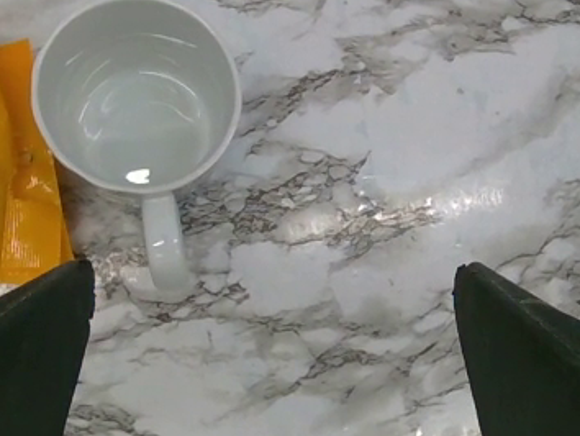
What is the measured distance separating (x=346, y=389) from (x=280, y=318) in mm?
55

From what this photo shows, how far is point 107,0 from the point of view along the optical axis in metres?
0.270

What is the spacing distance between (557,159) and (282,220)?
18.3cm

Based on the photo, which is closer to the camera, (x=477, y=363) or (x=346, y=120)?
(x=477, y=363)

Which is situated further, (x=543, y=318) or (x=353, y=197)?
(x=353, y=197)

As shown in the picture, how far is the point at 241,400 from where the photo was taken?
356 millimetres

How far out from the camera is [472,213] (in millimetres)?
390

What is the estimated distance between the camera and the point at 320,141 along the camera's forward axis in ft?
1.234

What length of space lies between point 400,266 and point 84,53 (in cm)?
20.9

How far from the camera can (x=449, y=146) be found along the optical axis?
391 mm

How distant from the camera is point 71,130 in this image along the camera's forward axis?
1.112 ft

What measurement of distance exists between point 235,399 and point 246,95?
0.559 feet

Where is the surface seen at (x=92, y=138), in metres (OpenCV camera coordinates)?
(-0.108, -0.044, 0.352)

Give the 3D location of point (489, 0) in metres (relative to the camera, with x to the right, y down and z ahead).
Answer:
(0.128, -0.140, 0.405)

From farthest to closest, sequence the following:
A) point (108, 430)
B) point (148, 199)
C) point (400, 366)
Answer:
point (400, 366) > point (108, 430) > point (148, 199)

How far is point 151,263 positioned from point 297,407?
135 mm

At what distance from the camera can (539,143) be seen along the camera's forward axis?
40.3cm

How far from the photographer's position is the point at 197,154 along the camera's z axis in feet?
1.177

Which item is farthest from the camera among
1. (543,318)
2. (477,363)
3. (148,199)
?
(148,199)

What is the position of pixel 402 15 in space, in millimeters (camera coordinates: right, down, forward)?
(70, -126, 393)

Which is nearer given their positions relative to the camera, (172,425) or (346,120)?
(172,425)

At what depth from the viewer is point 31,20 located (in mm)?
352

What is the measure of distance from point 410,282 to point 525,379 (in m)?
0.276
